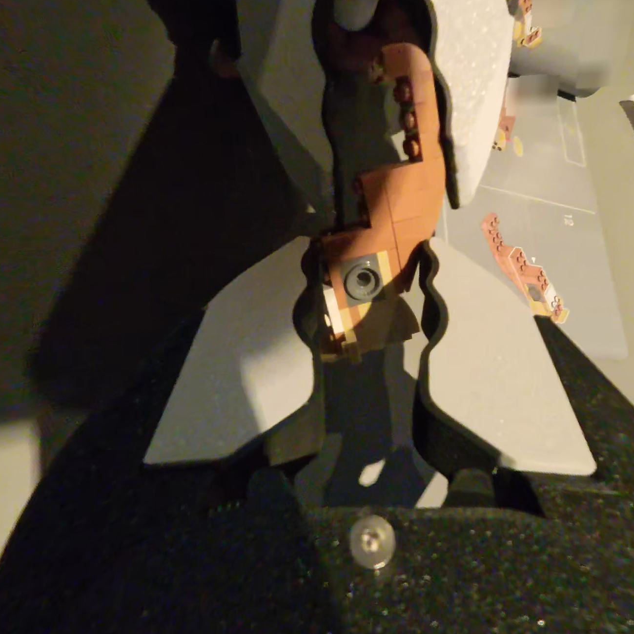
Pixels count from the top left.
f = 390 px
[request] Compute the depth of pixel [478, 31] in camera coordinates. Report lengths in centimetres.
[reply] 9.8 cm
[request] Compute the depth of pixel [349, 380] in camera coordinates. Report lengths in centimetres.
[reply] 17.1 cm
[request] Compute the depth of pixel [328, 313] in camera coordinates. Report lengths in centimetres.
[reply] 13.2 cm
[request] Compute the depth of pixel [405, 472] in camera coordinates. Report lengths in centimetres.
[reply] 16.9 cm
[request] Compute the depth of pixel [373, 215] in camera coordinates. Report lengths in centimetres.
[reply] 11.5 cm
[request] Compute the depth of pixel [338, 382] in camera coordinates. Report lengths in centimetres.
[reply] 16.9 cm
